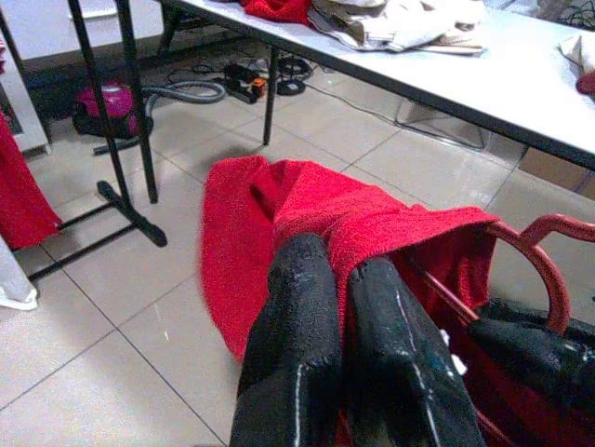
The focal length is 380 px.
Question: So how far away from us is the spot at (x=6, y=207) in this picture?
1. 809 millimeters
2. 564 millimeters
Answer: 1.

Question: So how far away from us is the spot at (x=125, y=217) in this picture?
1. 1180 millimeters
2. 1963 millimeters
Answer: 1.

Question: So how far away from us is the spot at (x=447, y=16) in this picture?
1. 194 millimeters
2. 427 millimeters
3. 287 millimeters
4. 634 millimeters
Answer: 4.

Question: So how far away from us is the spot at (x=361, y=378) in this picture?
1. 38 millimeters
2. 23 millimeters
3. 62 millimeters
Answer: 3.

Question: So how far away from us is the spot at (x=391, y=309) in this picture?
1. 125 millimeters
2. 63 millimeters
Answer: 2.

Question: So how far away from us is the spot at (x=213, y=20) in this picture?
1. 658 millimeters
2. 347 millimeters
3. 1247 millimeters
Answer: 1.

